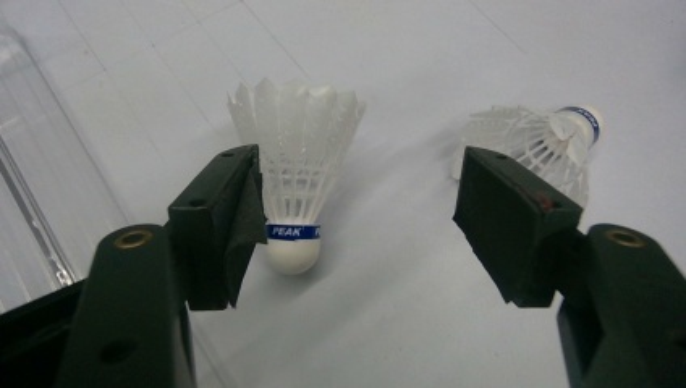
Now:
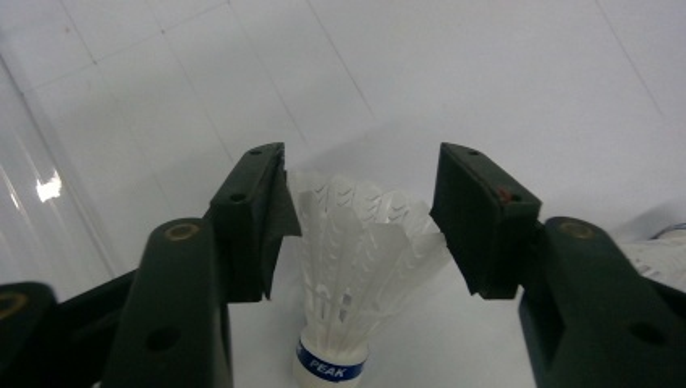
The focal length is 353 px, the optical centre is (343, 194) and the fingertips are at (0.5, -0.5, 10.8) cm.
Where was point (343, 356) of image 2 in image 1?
[300, 218]
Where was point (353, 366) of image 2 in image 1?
[308, 226]
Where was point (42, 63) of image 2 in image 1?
[68, 75]
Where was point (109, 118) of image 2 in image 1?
[116, 104]
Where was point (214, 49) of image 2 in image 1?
[190, 52]
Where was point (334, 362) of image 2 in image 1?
[290, 223]
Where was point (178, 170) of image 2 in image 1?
[169, 132]
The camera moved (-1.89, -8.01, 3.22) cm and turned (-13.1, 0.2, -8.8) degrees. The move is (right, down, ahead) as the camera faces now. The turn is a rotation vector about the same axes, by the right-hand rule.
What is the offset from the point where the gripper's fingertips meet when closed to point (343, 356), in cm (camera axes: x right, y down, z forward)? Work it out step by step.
In image 1: (300, 218)
Lens distortion: small
With the camera's turn undone = (300, 218) rotated by (13.1, -0.2, 8.8) degrees = (301, 130)
Shift in y = 130 - 356 = -226 px
Pixels from centre = 130 - 194 = -64 px
Depth = (focal length * move down - pixels from centre * move ahead) / shift = (353 * (-8.01) - (-64) * 3.22) / (-226) = (-2827.53 - (-206.08)) / (-226) = -2621.45 / (-226) = 11.6 cm
Right of the camera = (x - centre x) * depth / focal length = (343 - 343) * 11.6 / 353 = 0.0 cm
Down from the camera = (y - centre y) * depth / focal length = (356 - 194) * 11.6 / 353 = 5.3 cm
From the fingertips = (right, down, depth) - fingertips = (0.0, 5.3, 11.6) - (0.5, -0.5, 10.8) = (-0.5, 5.8, 0.8) cm
Between the fingers? no
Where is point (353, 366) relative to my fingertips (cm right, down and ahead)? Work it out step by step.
In image 1: (308, 226)
Lens distortion: small
With the camera's turn undone = (308, 226) rotated by (13.1, -0.2, 8.8) degrees = (308, 139)
Shift in y = 139 - 366 = -227 px
Pixels from centre = 139 - 194 = -55 px
Depth = (focal length * move down - pixels from centre * move ahead) / shift = (353 * (-8.01) - (-55) * 3.22) / (-227) = (-2827.53 - (-177.1)) / (-227) = -2650.43 / (-227) = 11.7 cm
Right of the camera = (x - centre x) * depth / focal length = (353 - 343) * 11.7 / 353 = 0.3 cm
Down from the camera = (y - centre y) * depth / focal length = (366 - 194) * 11.7 / 353 = 5.7 cm
From the fingertips = (right, down, depth) - fingertips = (0.3, 5.7, 11.7) - (0.5, -0.5, 10.8) = (-0.2, 6.2, 0.9) cm
Between the fingers? no
